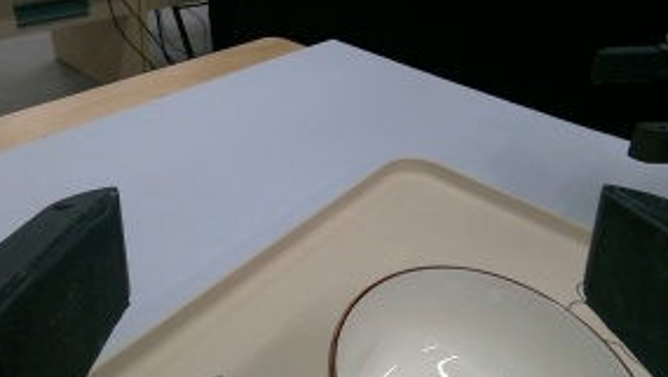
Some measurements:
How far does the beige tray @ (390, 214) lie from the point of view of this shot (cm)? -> 37.1 centimetres, roughly.
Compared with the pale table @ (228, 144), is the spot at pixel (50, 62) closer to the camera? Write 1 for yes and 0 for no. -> 0
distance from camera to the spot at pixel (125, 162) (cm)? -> Its depth is about 38.2 centimetres.
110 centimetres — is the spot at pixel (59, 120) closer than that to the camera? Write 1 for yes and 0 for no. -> 1
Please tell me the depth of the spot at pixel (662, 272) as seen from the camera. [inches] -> It's 3.2 inches away.
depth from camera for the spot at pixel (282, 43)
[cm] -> About 69.2 centimetres.
